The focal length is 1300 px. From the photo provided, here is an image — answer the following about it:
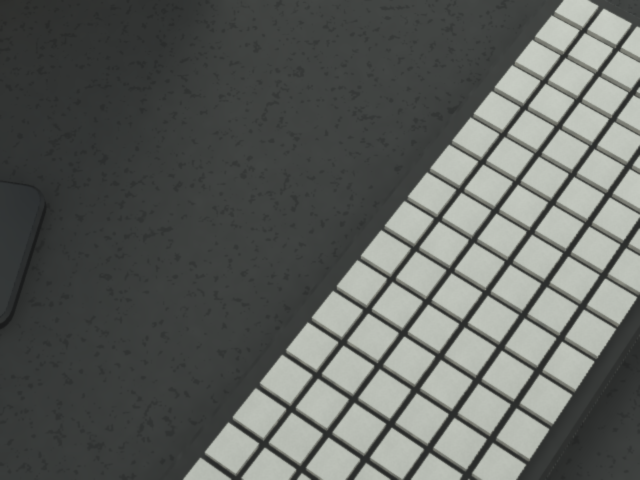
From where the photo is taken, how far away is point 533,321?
57.4 centimetres

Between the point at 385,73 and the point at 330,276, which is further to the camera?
the point at 385,73

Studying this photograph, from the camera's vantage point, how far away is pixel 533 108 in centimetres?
62.5

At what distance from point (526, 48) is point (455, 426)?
20.2 cm

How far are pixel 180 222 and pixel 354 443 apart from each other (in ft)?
0.463

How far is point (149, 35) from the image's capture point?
26.20 inches

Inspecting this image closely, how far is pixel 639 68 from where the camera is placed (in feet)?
2.090

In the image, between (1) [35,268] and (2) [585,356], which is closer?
(2) [585,356]

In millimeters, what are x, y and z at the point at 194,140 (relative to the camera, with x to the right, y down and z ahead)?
(-61, -48, 635)

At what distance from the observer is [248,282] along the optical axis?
598 millimetres

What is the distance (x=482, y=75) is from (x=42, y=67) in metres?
0.221

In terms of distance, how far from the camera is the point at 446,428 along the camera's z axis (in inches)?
21.63

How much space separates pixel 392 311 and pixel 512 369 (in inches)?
2.27

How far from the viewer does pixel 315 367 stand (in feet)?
1.834

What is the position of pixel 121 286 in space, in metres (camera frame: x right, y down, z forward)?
(-0.091, 0.021, 0.596)

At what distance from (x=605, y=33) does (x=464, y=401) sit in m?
0.210

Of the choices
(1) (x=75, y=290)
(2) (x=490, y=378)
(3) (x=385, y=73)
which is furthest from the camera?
(3) (x=385, y=73)

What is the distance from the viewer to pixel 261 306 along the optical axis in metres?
0.592

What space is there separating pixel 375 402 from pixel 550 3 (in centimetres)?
23.7

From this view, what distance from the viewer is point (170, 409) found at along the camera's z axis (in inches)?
22.33

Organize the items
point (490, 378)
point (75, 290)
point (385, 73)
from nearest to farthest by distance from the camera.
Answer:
point (490, 378), point (75, 290), point (385, 73)

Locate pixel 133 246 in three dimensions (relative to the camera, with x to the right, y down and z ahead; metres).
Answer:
(-0.087, 0.003, 0.606)

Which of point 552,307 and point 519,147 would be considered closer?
point 552,307
